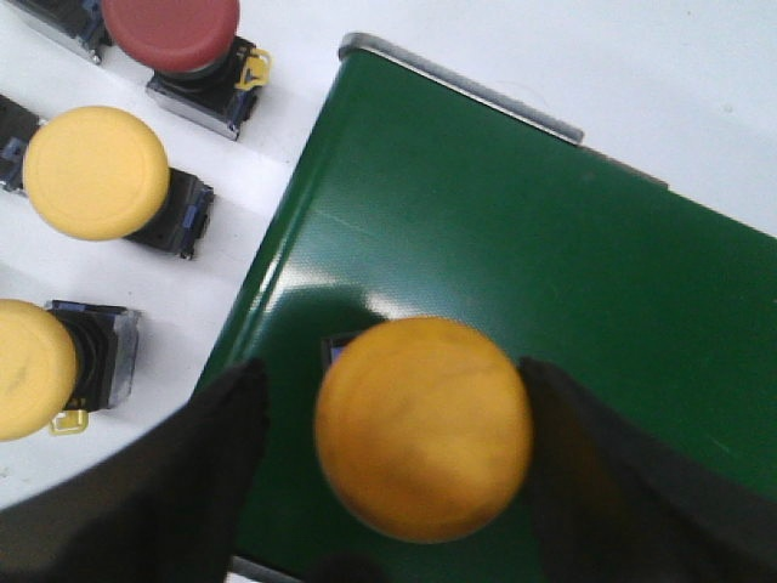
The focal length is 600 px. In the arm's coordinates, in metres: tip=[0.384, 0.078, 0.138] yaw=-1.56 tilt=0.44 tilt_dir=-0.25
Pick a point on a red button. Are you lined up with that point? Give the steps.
Red button: pixel (171, 35)
Going straight down, the gripper lands at: (387, 437)
Gap right in the image ~ -0.058 m
Gap up in the image ~ 0.101 m
Image right, in the arm's axes = (cos(yaw), sin(yaw)) = (cos(-1.56), sin(-1.56)) = (0.011, -1.000)
Image up, in the arm's axes = (-sin(yaw), cos(yaw)) = (1.000, 0.011)
Move = gap right * image right + gap up * image up = -0.058 * (0.011, -1.000) + 0.101 * (1.000, 0.011) = (0.100, 0.059) m
New position = tip + move = (0.384, 0.078) + (0.100, 0.059) = (0.484, 0.137) m
Length of the move = sqrt(0.100**2 + 0.059**2) = 0.116 m
Lined up (within 0.02 m)? 0.116 >= 0.02, so no
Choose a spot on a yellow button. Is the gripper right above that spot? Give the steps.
Yellow button: pixel (95, 163)
Going straight down, the gripper lands at: (387, 437)
Gap right in the image ~ -0.076 m
Gap up in the image ~ 0.062 m
Image right, in the arm's axes = (cos(yaw), sin(yaw)) = (cos(-1.56), sin(-1.56)) = (0.011, -1.000)
Image up, in the arm's axes = (-sin(yaw), cos(yaw)) = (1.000, 0.011)
Move = gap right * image right + gap up * image up = -0.076 * (0.011, -1.000) + 0.062 * (1.000, 0.011) = (0.061, 0.077) m
New position = tip + move = (0.384, 0.078) + (0.061, 0.077) = (0.445, 0.155) m
Length of the move = sqrt(0.061**2 + 0.077**2) = 0.098 m
Lined up (within 0.02 m)? 0.098 >= 0.02, so no
